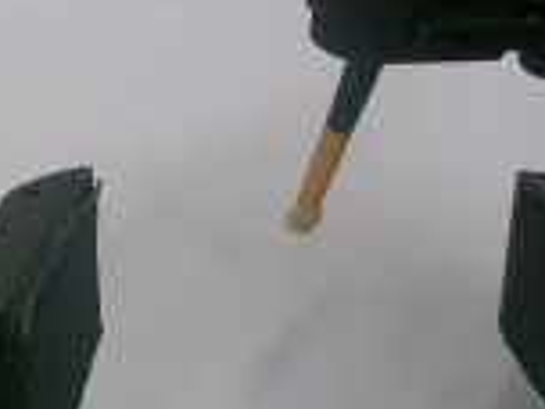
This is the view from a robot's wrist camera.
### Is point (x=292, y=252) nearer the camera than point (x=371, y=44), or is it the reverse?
Point (x=371, y=44) is in front.

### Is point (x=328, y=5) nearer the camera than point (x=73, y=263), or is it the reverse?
Point (x=73, y=263) is in front.

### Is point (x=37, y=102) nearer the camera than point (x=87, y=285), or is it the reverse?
Point (x=87, y=285) is in front.

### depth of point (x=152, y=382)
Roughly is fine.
It's about 223 mm away.

